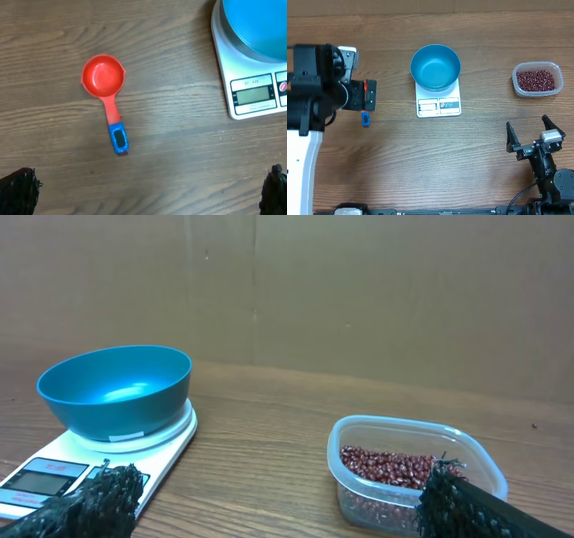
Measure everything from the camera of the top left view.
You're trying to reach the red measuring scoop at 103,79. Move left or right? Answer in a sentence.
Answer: To line up with the red measuring scoop at 103,79, the gripper must shift left.
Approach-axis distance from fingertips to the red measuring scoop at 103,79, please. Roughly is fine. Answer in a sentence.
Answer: The axial distance from the jaws to the red measuring scoop at 103,79 is 29 centimetres.
